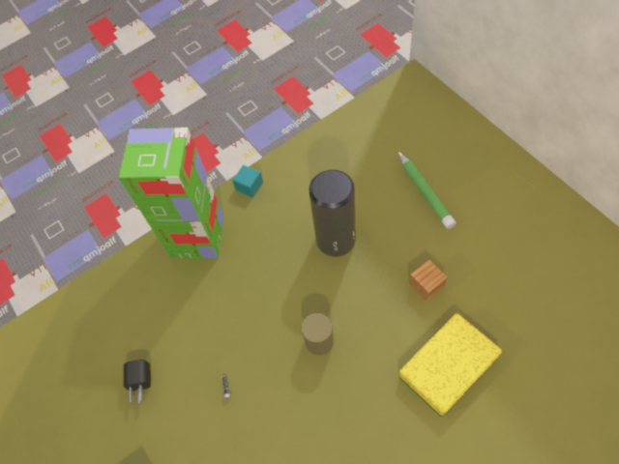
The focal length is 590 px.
How far does the charger near (136, 377) sit from the spot at pixel (321, 33)? I need it in metres. Answer in JSON.
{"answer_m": 1.549}
Guess how far the can near (333, 212) is from the lens. I need it in metres. Answer in JSON.
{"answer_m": 0.685}
How far is the box near (173, 191) from me, looking through this camera? I need it in metres. Answer in JSON.
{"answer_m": 0.654}
Guess how far the charger near (136, 377) is from the lens. I need it in metres. Answer in JSON.
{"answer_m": 0.706}
Could you estimate how far the spot at pixel (73, 6) is from the camera? I need it in metres. Answer in JSON.
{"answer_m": 2.162}
Between the spot at pixel (321, 33) and the sponge near (449, 364), what's closest to the camera? Answer in JSON.
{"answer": "sponge near (449, 364)"}
Guess how far the spot at pixel (288, 344) is from the lens. I need it in metres. Answer in JSON.
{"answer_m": 0.740}
Which is nearer to us in this shot, the spot at pixel (602, 333) or the spot at pixel (169, 40)? Answer in JSON.
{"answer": "spot at pixel (602, 333)"}
